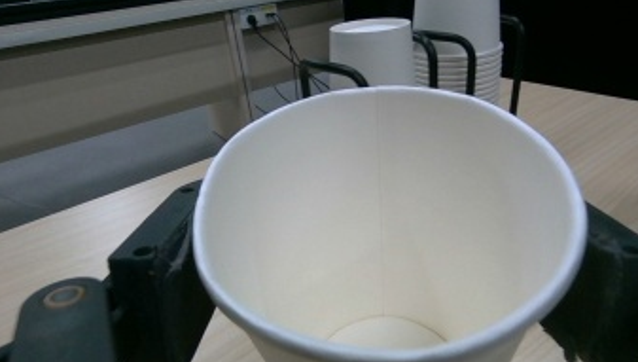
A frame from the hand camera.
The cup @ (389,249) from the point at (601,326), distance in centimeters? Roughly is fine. As the crow flies, the cup @ (389,249) to the point at (601,326) is 6 cm.
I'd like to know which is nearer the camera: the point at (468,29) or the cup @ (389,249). Comparing the point at (468,29) and the cup @ (389,249), the smaller distance from the camera belongs to the cup @ (389,249).
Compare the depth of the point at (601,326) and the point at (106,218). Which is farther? In this photo, of the point at (601,326) and the point at (106,218), the more distant one is the point at (106,218).
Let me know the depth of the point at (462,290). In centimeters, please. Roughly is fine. Seen from the camera, the point at (462,290) lies at a depth of 10 cm.
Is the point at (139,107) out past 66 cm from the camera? yes
